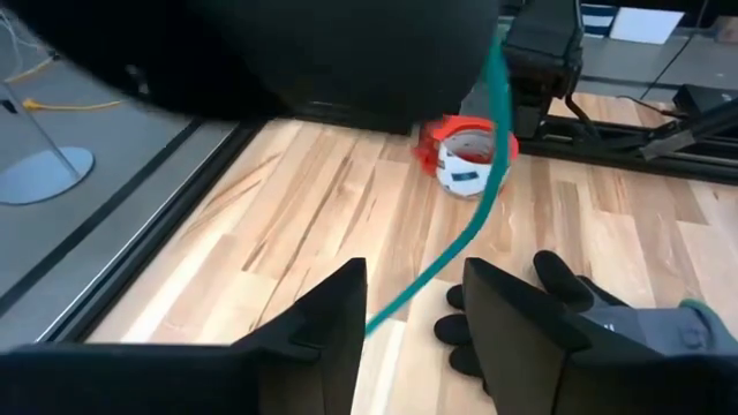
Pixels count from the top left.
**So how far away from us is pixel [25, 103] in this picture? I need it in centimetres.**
222.8 cm.

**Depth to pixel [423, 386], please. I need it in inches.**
11.7 in.

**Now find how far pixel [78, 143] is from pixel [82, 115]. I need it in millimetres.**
301 mm.

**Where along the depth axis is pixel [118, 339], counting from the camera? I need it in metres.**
0.330 m.

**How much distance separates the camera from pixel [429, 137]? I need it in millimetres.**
445 mm.

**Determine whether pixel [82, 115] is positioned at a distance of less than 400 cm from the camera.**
Yes.

